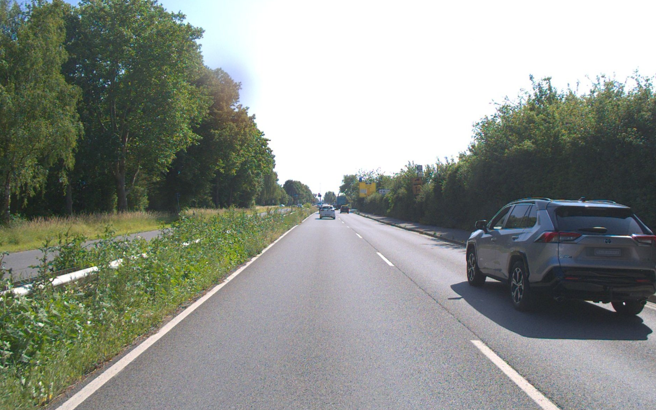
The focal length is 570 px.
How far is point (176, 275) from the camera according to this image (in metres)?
8.40

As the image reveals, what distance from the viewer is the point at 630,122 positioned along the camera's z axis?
16757mm

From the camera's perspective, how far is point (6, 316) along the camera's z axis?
15.8 feet

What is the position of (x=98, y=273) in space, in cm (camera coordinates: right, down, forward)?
(-271, 77, 671)

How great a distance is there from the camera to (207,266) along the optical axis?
10725 millimetres

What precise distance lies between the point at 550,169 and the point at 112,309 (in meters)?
19.2

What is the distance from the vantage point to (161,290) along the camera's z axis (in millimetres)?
7741

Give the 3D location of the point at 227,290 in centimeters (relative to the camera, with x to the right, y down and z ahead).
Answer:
(-177, 144, 1004)

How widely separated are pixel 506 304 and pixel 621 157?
33.5ft

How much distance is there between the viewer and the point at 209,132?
56543 millimetres

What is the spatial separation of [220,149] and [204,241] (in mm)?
43239

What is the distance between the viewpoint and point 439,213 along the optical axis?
4139 cm

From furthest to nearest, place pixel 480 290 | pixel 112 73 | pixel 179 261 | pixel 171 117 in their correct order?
1. pixel 112 73
2. pixel 171 117
3. pixel 480 290
4. pixel 179 261

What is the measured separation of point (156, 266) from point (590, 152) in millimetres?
15291

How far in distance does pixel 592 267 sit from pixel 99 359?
5614 mm

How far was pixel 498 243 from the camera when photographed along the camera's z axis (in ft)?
32.1

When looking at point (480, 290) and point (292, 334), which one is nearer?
point (292, 334)

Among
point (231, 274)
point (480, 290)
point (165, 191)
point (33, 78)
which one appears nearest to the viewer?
point (480, 290)

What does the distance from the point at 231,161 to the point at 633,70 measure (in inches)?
1702

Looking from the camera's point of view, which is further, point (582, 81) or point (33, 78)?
point (33, 78)

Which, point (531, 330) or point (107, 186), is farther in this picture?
point (107, 186)

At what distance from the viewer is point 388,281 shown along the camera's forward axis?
37.4 ft

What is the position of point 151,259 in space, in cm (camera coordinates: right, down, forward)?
(-255, 75, 821)
